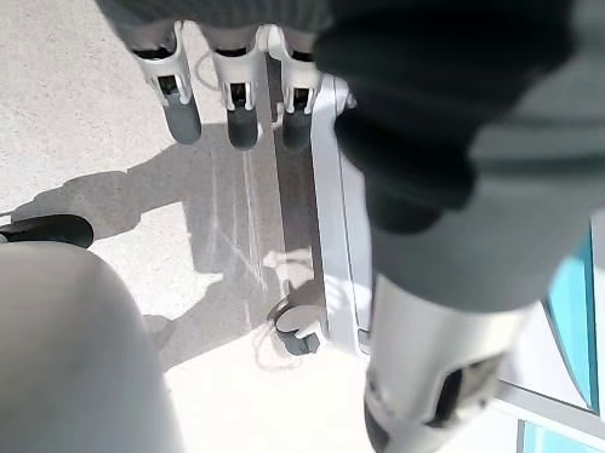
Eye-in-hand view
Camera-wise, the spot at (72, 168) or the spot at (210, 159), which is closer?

The spot at (72, 168).

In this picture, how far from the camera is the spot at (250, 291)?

About 29.7 in.

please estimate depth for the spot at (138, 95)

About 25.2 in.

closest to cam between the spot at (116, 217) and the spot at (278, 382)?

The spot at (116, 217).

